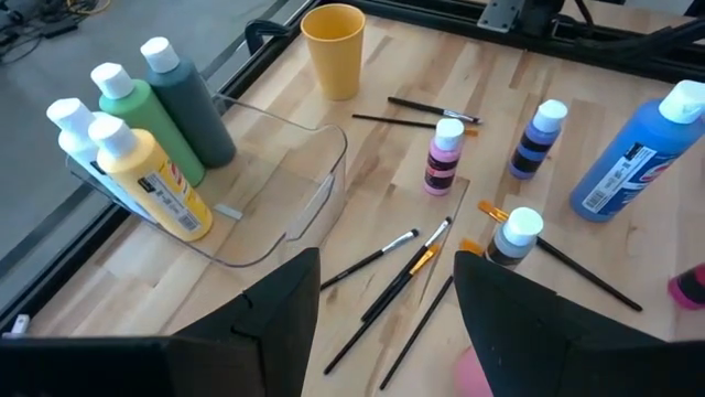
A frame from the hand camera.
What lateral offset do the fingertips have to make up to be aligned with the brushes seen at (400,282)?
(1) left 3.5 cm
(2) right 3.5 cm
2

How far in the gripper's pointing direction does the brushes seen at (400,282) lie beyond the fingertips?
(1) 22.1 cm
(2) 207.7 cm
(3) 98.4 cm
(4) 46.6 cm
1

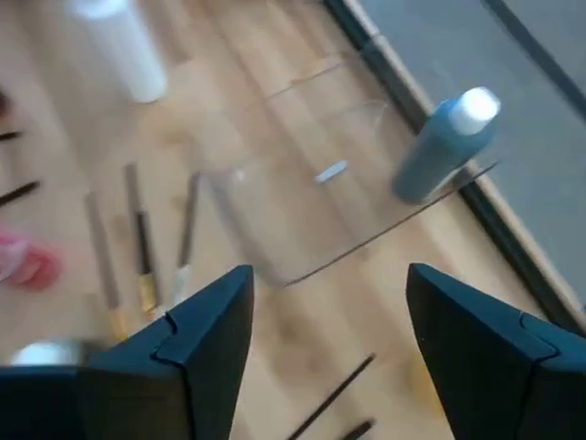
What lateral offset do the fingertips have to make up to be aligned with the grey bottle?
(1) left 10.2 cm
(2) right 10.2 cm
2

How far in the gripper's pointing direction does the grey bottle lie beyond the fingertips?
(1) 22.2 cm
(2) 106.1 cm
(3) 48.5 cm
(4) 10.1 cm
1

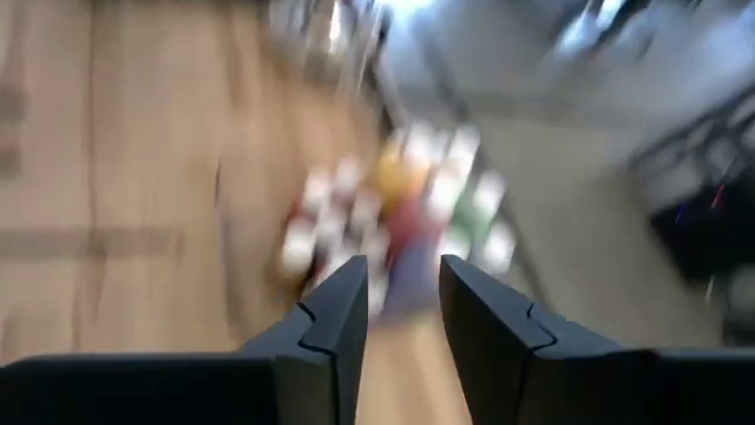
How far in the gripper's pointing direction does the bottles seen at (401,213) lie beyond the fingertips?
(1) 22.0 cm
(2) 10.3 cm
1

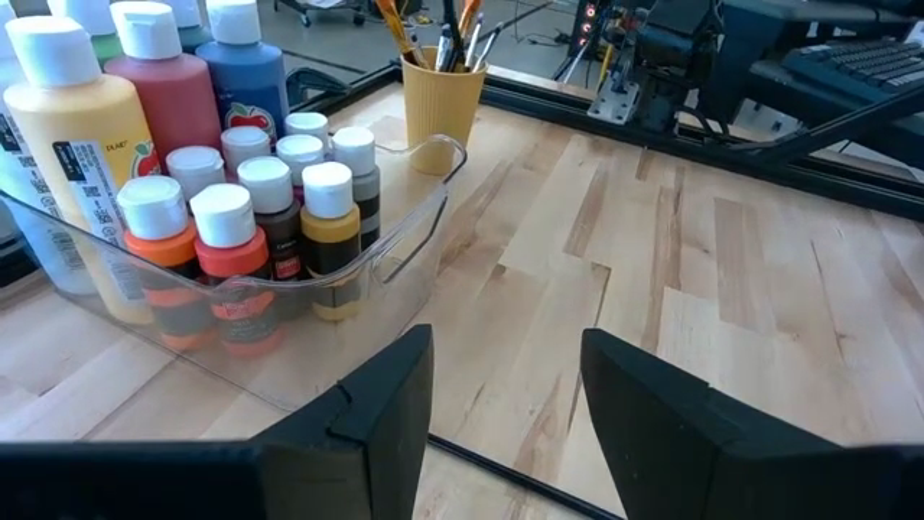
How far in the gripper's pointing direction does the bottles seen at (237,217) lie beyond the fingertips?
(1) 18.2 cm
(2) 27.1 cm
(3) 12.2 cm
3

